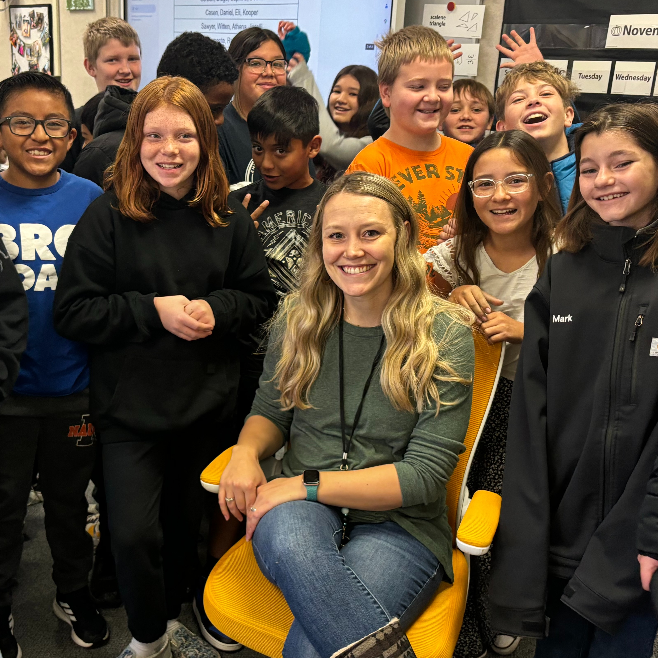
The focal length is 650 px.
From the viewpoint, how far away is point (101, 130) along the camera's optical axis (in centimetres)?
225

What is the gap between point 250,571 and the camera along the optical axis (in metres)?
1.55

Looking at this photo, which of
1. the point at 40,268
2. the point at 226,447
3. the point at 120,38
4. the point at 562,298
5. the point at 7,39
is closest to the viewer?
the point at 562,298

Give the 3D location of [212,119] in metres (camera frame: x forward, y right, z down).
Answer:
(1.81, -0.33, -0.59)

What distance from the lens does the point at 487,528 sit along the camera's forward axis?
137 centimetres

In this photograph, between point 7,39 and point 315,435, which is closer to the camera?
point 315,435

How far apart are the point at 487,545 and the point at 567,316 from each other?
0.52 meters

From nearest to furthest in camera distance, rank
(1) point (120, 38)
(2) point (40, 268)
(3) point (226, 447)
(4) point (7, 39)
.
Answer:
(2) point (40, 268)
(3) point (226, 447)
(1) point (120, 38)
(4) point (7, 39)

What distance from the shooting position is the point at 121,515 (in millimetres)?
1685

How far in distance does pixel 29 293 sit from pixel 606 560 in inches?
60.5

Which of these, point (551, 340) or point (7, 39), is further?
point (7, 39)

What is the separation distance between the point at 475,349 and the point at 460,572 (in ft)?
1.81

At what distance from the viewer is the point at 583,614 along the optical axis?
1.32 meters

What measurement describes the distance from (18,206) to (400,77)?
1269 millimetres

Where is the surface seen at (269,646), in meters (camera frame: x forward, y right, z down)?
(1.39, -0.13, 0.68)

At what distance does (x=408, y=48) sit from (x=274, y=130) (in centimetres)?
54

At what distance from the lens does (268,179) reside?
2.07m

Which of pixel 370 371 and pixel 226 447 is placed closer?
pixel 370 371

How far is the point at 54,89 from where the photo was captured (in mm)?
1839

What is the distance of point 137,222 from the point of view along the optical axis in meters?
1.71

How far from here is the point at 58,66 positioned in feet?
15.9

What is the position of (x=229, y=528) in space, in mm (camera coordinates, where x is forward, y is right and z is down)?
(2059, -316, 633)

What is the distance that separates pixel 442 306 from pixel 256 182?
950 millimetres
